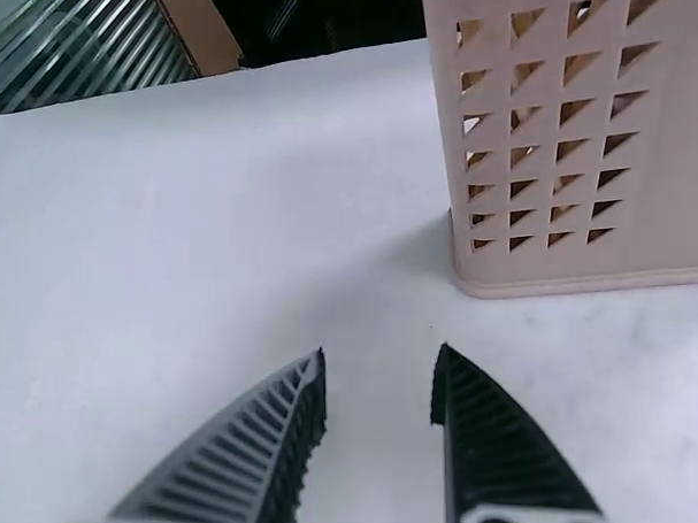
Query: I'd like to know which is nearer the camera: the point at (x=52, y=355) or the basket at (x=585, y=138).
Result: the basket at (x=585, y=138)
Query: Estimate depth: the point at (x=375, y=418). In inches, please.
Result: 8.4 inches
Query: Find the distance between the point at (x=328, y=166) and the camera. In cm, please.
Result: 32.8 centimetres
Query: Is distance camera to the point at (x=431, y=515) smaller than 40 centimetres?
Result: yes
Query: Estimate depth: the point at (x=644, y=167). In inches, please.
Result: 7.1 inches
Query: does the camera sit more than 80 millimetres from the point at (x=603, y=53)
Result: yes
